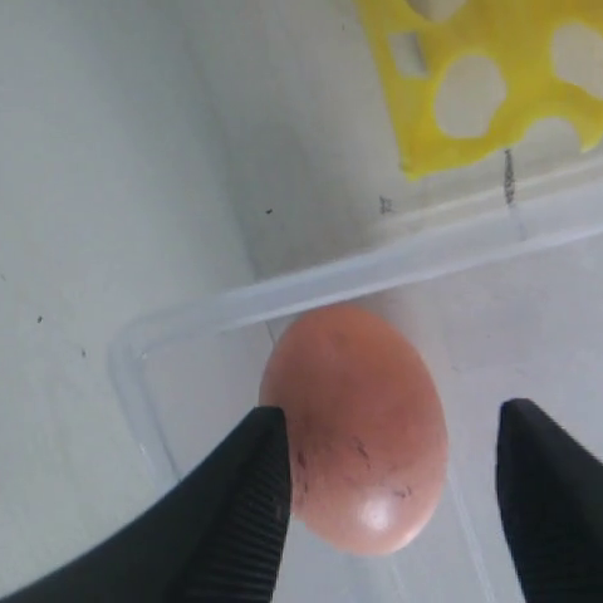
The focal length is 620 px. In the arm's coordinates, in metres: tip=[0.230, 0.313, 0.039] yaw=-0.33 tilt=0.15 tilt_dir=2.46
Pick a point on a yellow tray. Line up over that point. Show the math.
Yellow tray: pixel (411, 140)
Going straight down, the gripper lands at: (393, 441)
Offset right in the image: about -0.001 m
Offset up in the image: about 0.056 m
Image right, in the arm's axes = (cos(yaw), sin(yaw)) = (cos(-0.33), sin(-0.33)) = (0.946, -0.324)
Image up, in the arm's axes = (-sin(yaw), cos(yaw)) = (0.324, 0.946)
Move = offset right * image right + offset up * image up = -0.001 * (0.946, -0.324) + 0.056 * (0.324, 0.946) = (0.017, 0.053) m
Goal = tip + move = (0.230, 0.313) + (0.017, 0.053) = (0.247, 0.366) m
Distance to move = sqrt(0.017^2 + 0.053^2) = 0.056 m
Lined up to begin with (within 0.02 m)? 0.056 >= 0.02, so no
